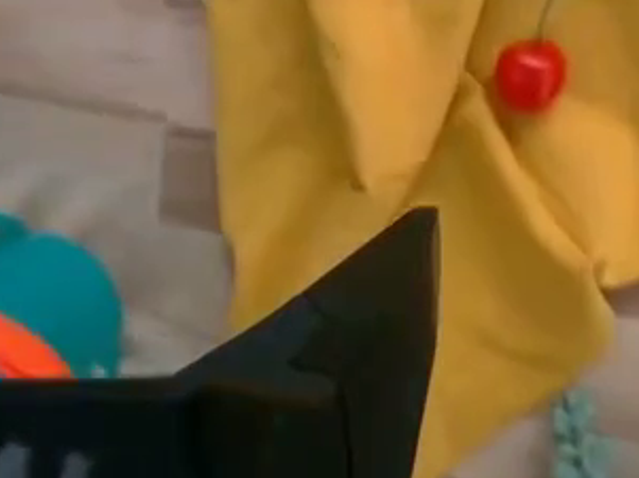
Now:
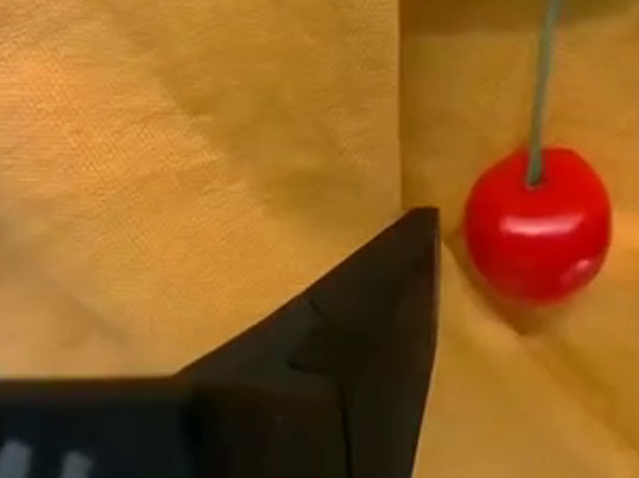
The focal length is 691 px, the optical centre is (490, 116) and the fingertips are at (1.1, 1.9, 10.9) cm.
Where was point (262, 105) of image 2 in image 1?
out of view
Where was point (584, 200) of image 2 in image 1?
[556, 61]
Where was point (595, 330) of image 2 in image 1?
[548, 151]
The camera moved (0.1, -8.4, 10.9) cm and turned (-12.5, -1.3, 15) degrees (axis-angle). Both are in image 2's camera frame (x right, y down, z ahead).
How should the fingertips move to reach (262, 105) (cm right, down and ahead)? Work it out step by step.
Same point in image 1: out of view, so can't triangulate
Depth by eye ≈ 9.6 cm
Right of the camera = (x - centre x) × depth / focal length = (262 - 490) × 9.6 / 691 = -3.2 cm
Down from the camera = (y - centre y) × depth / focal length = (105 - 116) × 9.6 / 691 = -0.2 cm
Offset = (right, down, depth) - fingertips = (-3.2, -0.2, 9.6) - (1.1, 1.9, 10.9) = (-4.3, -2.1, -1.3) cm
If I closed now, would that point be between the fingertips? no
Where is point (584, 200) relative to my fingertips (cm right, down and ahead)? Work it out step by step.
Same point in image 1: (556, 61)
Lens distortion: small
With the camera's turn undone = (556, 61) rotated by (12.5, 1.3, -15) degrees = (537, -113)
Parallax in y = -113 - 200 = -313 px
Pixels from centre = -113 - 116 = -229 px
Depth = (focal length × move down - pixels from centre × move ahead) / parallax = (691 × (-8.4) - (-229) × 10.9) / (-313) = (-5804.4 - (-2496.1)) / (-313) = -3308.3 / (-313) = 10.6 cm
Right of the camera = (x - centre x) × depth / focal length = (584 - 490) × 10.6 / 691 = 1.4 cm
Down from the camera = (y - centre y) × depth / focal length = (200 - 116) × 10.6 / 691 = 1.3 cm
Offset = (right, down, depth) - fingertips = (1.4, 1.3, 10.6) - (1.1, 1.9, 10.9) = (0.3, -0.6, -0.3) cm
If I closed now, would that point be between the fingertips? yes
